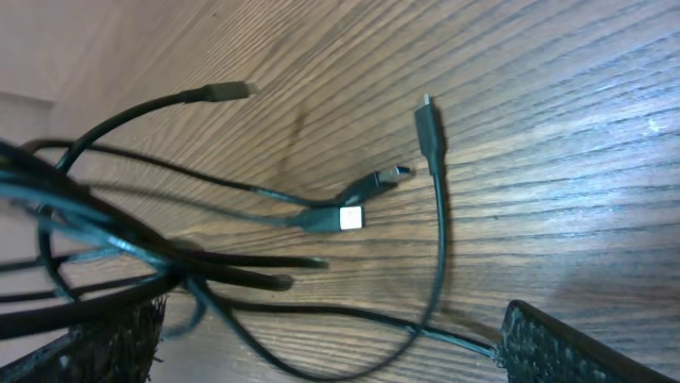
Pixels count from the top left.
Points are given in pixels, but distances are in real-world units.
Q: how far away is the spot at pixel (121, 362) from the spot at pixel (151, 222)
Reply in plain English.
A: Going straight from the spot at pixel (151, 222) to the spot at pixel (121, 362) covers 366 millimeters.
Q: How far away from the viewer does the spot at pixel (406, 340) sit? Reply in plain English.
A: The distance from the camera to the spot at pixel (406, 340) is 179 millimeters.
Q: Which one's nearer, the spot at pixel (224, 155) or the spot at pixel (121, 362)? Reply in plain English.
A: Depth-wise, of the spot at pixel (224, 155) and the spot at pixel (121, 362), the nearer is the spot at pixel (121, 362).
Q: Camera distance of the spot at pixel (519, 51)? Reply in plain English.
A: The spot at pixel (519, 51) is at a depth of 149 millimeters.
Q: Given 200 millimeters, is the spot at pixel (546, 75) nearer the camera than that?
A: yes
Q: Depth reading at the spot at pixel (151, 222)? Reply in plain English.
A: From the lens, the spot at pixel (151, 222) is about 400 millimeters away.
